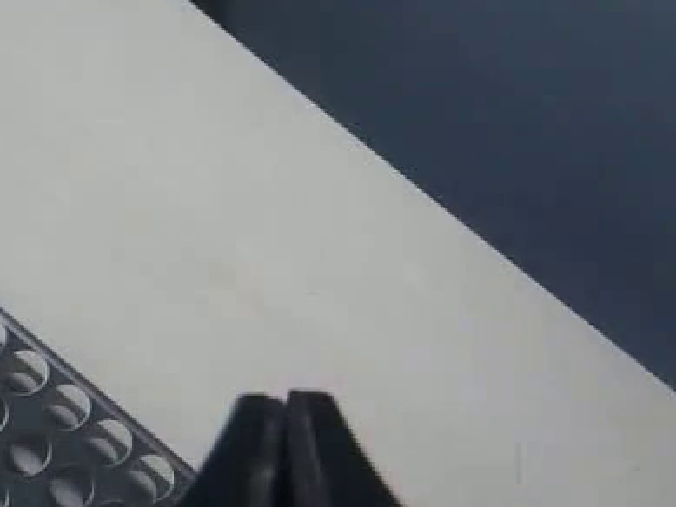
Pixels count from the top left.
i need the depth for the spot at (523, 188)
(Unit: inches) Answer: About 38.9 inches.
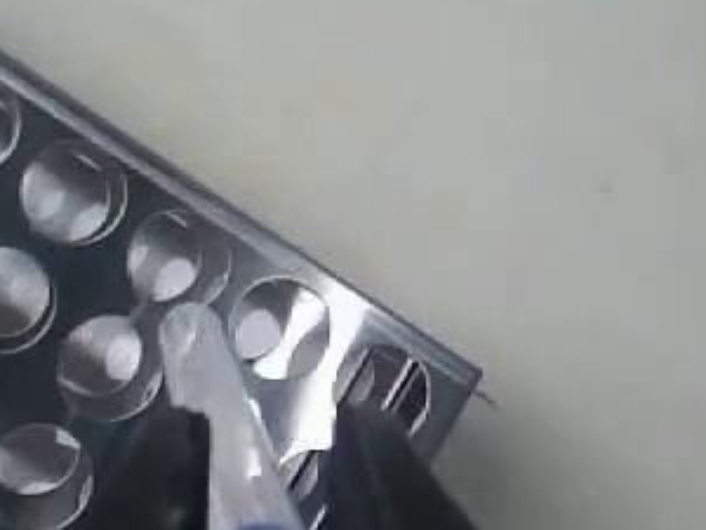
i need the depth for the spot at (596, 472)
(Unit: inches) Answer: About 14.2 inches.
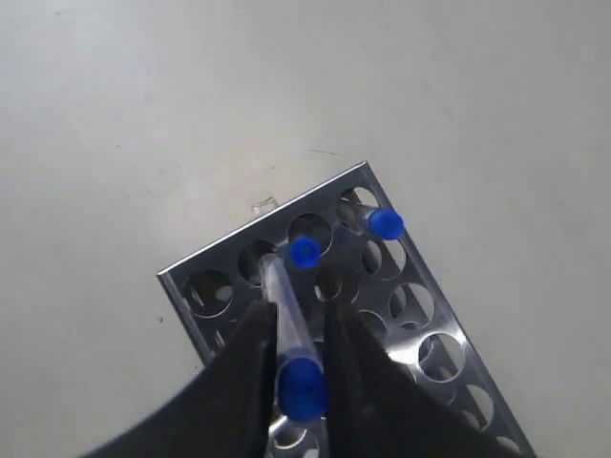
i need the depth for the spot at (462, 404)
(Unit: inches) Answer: About 8.5 inches.
